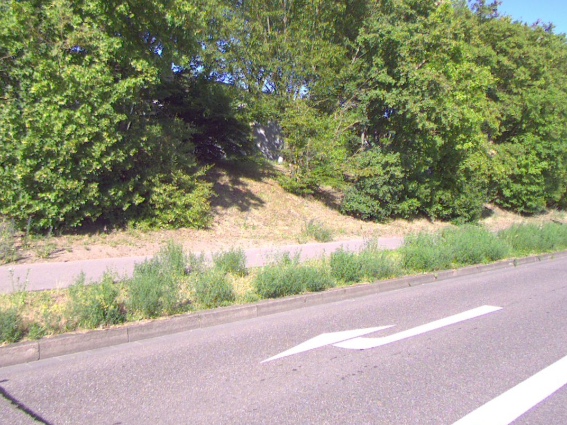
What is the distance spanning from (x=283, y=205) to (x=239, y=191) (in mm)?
1519

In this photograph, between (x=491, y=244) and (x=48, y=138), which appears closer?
(x=48, y=138)

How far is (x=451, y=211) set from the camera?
22477 mm

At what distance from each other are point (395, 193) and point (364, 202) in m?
1.36

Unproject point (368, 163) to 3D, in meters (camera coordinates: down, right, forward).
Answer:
(-1.62, 2.84, 18.67)

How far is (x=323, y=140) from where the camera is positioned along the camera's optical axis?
20.0 meters

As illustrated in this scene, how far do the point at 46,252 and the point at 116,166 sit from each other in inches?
120

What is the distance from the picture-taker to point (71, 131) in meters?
9.47

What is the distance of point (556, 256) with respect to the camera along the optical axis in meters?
16.2

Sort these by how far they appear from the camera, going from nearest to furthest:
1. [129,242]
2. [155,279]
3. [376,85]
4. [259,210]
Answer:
[155,279] < [129,242] < [259,210] < [376,85]

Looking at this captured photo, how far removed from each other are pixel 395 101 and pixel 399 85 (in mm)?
2685

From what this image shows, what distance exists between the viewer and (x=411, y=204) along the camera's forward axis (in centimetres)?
2045

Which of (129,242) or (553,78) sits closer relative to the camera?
(129,242)

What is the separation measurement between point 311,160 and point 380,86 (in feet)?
10.6

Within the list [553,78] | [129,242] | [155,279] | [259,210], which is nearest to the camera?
[155,279]

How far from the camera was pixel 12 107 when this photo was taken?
10230mm

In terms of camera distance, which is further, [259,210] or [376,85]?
[376,85]

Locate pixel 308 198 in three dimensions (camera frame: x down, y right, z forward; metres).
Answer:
(-0.48, 0.80, 18.52)

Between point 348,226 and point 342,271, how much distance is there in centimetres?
834

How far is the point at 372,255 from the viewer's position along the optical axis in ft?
34.4

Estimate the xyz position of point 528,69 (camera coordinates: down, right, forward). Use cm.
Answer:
(-714, 1242, 2918)

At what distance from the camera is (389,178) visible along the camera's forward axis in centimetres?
1856

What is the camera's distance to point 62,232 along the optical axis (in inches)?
406
